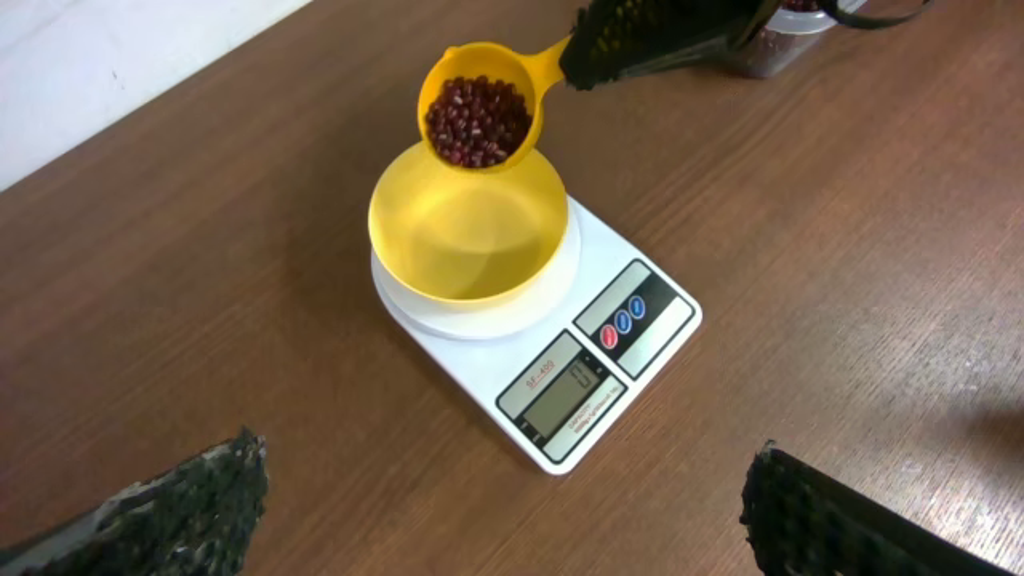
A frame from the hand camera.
For this image, determine the depth of the white scale. Use millimetres. Return JSON. -> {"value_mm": 338}
Can you tell whether the yellow scoop located at column 477, row 58 is broader than 27 mm? Return JSON. -> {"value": true}
What is the distance between the camera and the red button? Use millimetres. Return JSON. -> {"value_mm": 344}
